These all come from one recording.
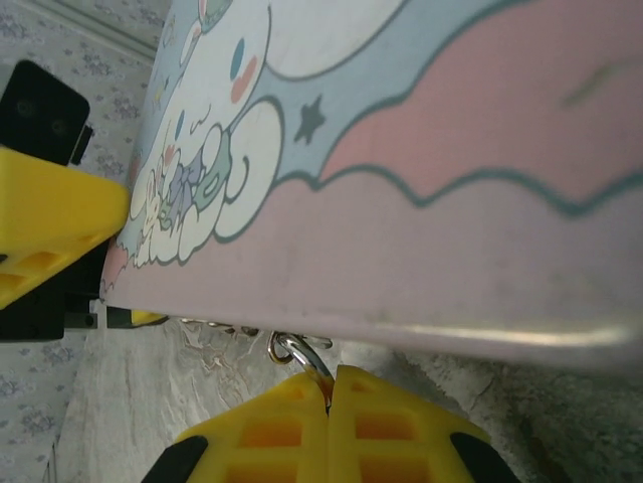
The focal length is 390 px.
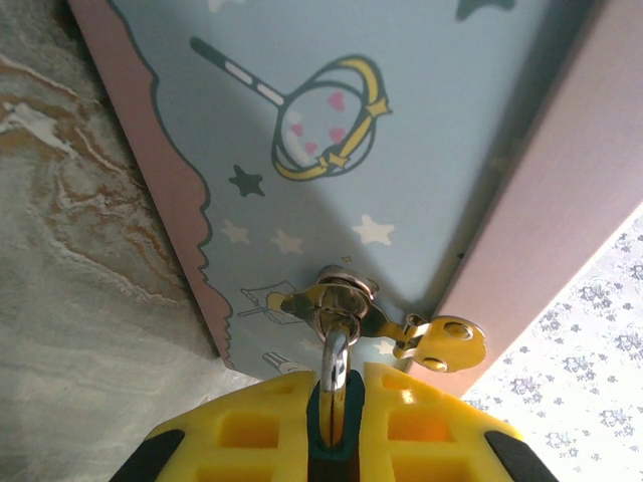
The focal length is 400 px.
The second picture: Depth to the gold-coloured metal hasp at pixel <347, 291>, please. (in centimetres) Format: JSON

{"result_cm": 7.8}

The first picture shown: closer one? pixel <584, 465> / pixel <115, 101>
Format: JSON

{"result": "pixel <584, 465>"}

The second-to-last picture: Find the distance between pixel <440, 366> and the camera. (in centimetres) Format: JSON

{"result_cm": 10.7}

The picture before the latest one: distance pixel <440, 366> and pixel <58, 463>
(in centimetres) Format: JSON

{"result_cm": 68.9}

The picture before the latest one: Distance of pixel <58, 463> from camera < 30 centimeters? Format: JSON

{"result": false}

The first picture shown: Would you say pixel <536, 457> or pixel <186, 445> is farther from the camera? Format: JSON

{"result": "pixel <536, 457>"}

